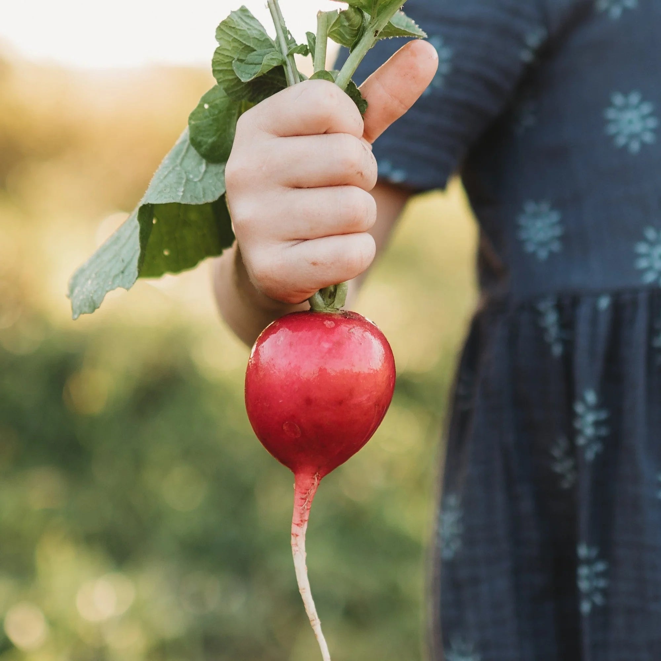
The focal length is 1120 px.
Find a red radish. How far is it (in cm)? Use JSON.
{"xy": [316, 406], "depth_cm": 41.3}
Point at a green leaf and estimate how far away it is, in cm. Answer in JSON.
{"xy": [160, 228], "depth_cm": 46.8}
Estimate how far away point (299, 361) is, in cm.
41.1
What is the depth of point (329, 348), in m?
0.411
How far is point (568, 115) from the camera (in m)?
0.642
